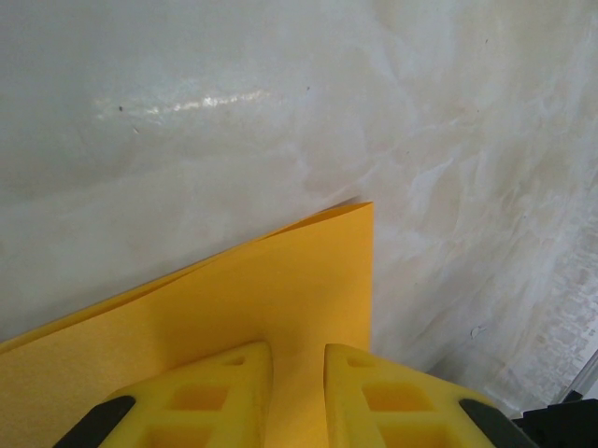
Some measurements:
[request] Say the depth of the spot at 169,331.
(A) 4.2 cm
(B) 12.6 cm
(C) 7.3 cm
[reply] C
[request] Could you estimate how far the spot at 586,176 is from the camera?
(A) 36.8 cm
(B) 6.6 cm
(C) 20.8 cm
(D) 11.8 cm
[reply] C
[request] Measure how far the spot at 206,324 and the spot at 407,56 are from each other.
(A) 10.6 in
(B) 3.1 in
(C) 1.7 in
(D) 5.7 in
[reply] B
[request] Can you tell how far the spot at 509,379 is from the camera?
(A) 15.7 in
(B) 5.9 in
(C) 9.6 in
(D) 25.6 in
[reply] C
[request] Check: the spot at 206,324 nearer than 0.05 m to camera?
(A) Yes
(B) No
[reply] B
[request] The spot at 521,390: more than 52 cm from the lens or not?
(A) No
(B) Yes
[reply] A
